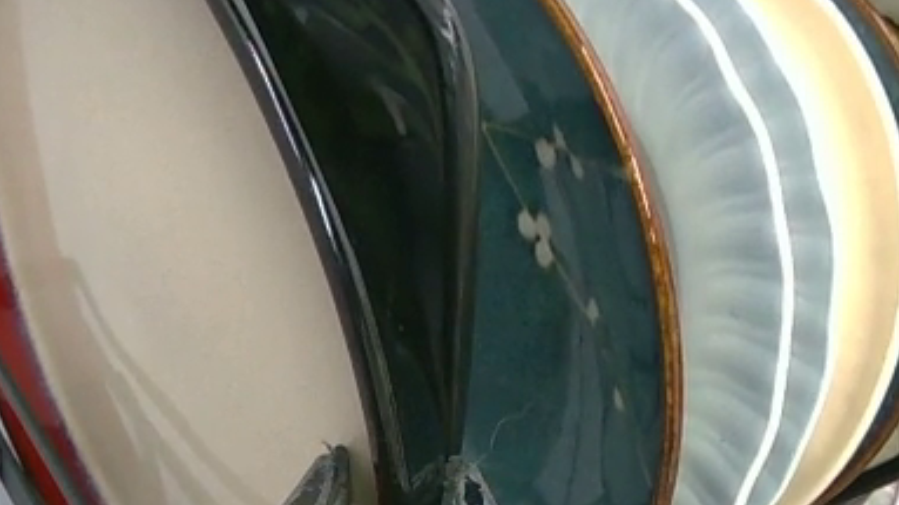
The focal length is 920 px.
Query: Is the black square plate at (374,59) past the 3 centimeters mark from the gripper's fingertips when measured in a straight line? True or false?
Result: True.
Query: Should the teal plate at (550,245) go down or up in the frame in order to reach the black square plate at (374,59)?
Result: Up.
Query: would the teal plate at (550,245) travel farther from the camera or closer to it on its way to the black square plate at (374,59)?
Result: Closer.
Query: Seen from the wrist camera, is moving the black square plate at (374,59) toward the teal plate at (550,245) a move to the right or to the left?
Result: Right.
